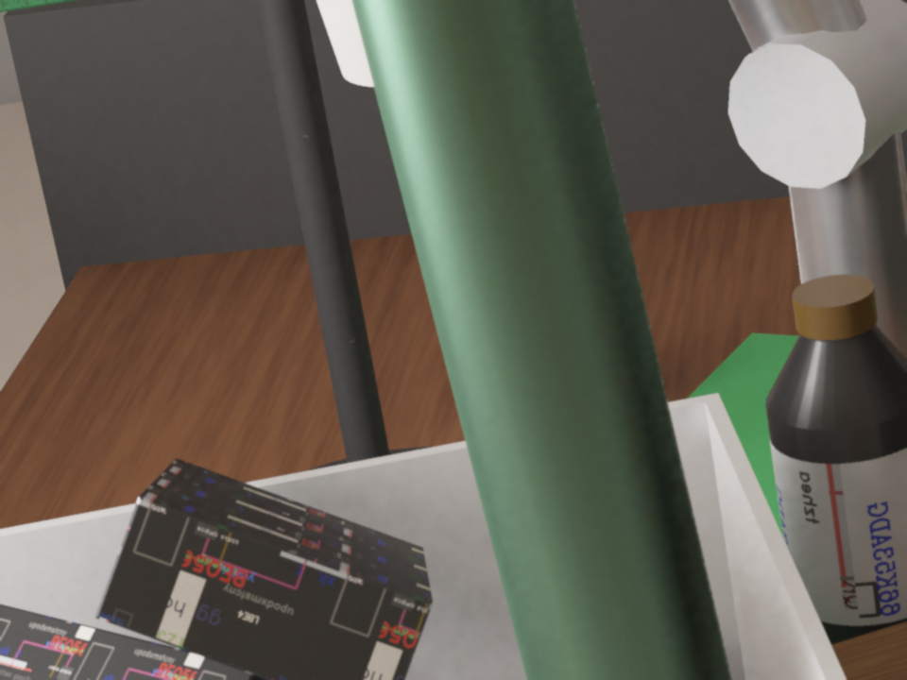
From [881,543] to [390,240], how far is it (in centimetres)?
55.8

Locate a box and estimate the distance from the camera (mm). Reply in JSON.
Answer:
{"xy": [265, 582], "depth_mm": 940}

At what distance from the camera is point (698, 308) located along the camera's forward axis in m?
1.536

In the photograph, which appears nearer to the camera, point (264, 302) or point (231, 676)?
point (231, 676)

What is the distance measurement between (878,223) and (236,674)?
39.5cm

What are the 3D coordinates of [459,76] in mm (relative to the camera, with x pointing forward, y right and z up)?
(737, 1, 61)

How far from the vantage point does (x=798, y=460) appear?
3.857ft

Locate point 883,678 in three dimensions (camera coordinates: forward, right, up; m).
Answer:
(1.143, 0.153, -0.121)

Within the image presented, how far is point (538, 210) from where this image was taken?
75.0cm

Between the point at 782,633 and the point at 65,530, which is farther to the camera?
the point at 65,530

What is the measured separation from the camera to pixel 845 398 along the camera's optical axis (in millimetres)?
1163

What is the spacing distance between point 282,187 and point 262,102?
48 mm

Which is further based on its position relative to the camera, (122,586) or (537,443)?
(122,586)

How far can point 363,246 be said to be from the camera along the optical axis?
168.6 centimetres

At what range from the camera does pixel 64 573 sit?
114.5 cm

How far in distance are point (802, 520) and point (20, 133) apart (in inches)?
121.79

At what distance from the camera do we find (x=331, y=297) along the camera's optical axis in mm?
1290

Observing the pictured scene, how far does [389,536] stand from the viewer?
111.7cm
